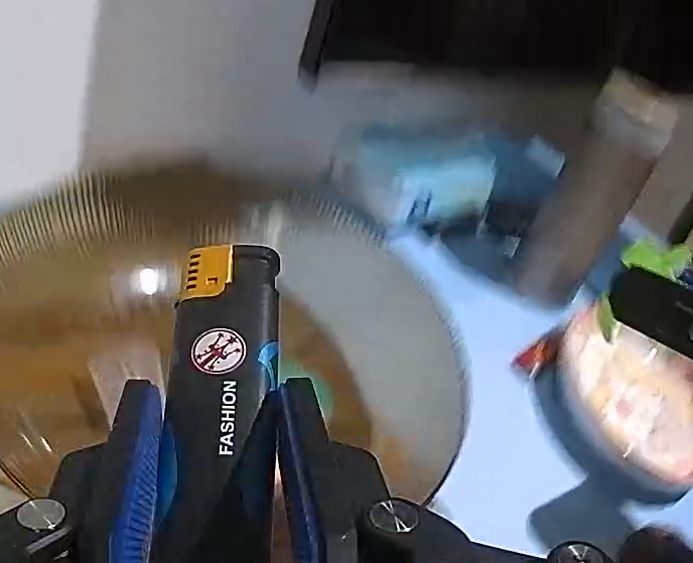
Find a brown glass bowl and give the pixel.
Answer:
(30, 312)

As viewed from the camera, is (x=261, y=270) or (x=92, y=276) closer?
(x=261, y=270)

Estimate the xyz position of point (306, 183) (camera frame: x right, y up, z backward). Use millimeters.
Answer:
(-36, 89, -562)

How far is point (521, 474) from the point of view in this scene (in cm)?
39.0

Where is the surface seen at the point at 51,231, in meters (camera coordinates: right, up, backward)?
(-0.171, 0.029, -0.332)

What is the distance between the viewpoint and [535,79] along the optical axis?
0.478 meters

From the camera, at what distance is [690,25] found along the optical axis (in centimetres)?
62.3

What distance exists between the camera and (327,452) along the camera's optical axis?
99mm

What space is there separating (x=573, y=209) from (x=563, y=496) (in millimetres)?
226

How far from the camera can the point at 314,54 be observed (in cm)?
33.5

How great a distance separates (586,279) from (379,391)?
0.277 m

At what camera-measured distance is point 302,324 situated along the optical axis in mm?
419

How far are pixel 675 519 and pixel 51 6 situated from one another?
0.558m

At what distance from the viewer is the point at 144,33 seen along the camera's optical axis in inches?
14.22

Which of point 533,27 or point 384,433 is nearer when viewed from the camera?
point 384,433

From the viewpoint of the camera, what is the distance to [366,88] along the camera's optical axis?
1.716 feet

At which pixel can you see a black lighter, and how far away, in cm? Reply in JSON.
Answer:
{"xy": [227, 363], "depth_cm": 12.3}

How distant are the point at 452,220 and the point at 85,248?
34.3 centimetres

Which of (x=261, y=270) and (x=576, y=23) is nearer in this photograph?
(x=261, y=270)
